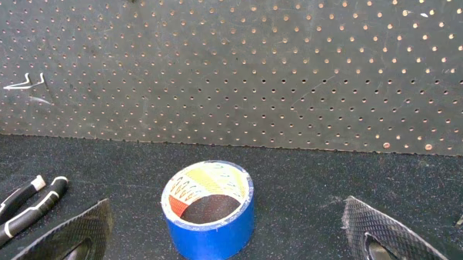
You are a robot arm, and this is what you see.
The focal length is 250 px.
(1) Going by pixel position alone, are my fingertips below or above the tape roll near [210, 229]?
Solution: above
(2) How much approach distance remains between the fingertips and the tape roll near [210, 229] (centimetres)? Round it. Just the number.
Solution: 7
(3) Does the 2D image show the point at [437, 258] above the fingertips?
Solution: no
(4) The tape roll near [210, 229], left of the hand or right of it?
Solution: left
